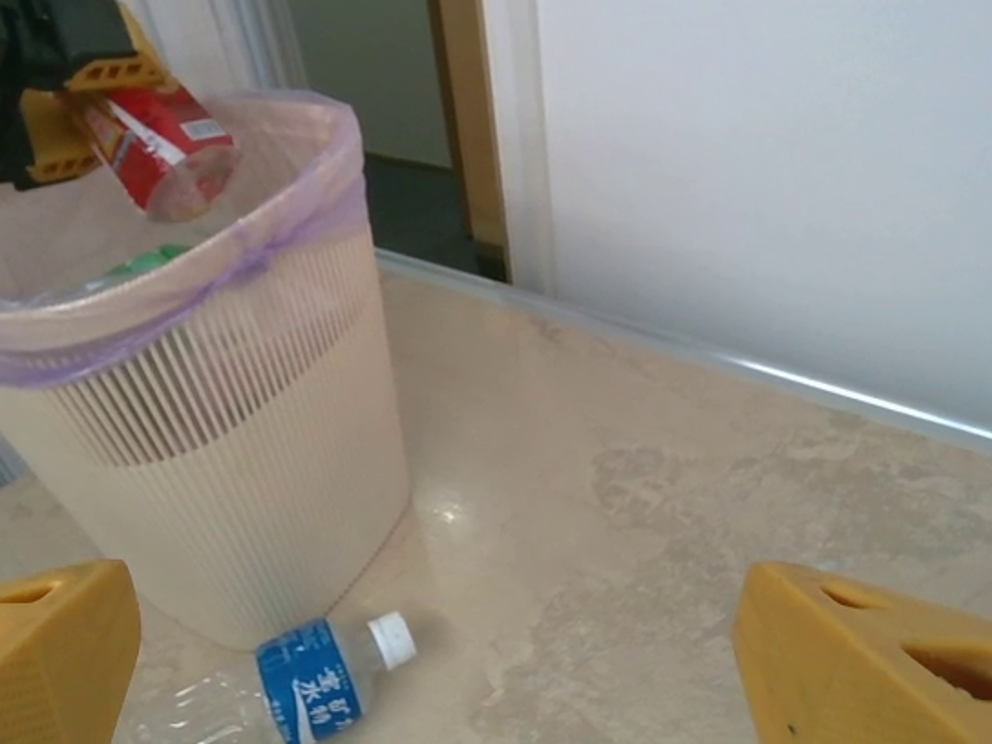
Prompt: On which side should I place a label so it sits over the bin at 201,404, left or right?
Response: Left.

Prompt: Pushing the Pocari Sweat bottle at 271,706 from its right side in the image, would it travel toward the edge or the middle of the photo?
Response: The edge.

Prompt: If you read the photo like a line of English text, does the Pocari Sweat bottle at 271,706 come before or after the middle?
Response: Before.

